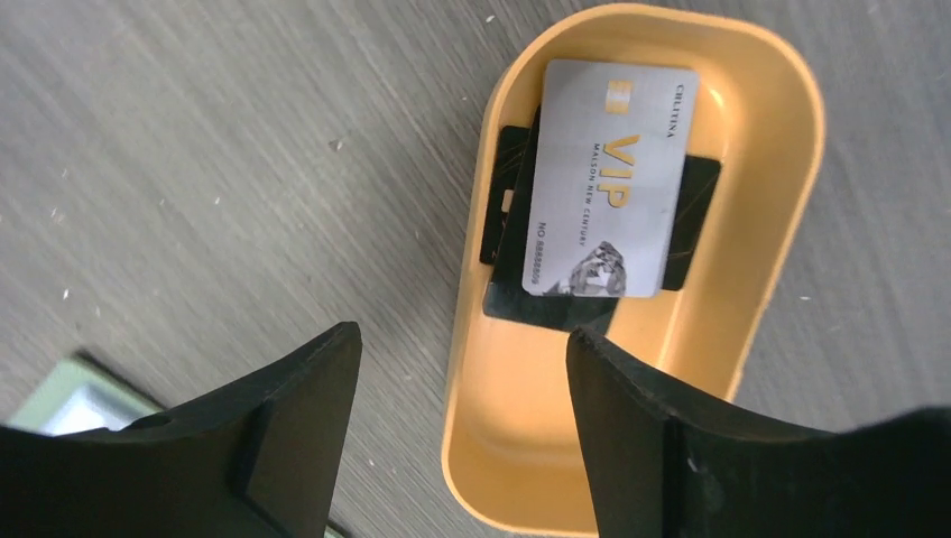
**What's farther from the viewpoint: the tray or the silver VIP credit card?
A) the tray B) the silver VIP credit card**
A) the tray

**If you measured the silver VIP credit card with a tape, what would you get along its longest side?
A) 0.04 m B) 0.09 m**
B) 0.09 m

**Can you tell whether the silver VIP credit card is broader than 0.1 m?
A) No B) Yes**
A) No

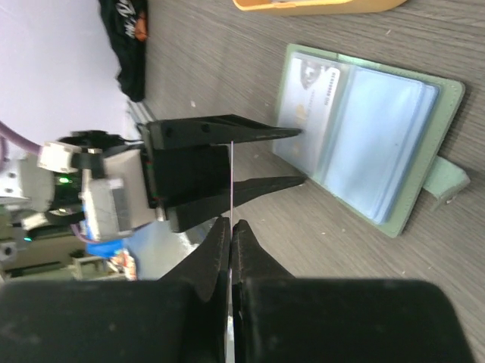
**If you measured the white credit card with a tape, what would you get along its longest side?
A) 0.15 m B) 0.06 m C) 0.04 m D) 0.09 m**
D) 0.09 m

